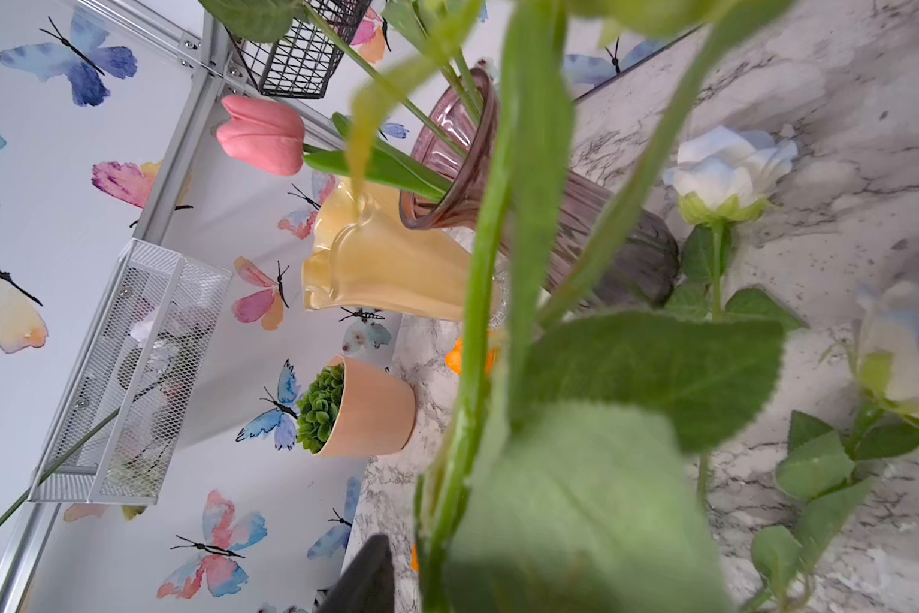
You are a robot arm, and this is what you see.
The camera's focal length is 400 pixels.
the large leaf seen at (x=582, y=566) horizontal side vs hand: right
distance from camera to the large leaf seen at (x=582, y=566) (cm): 7
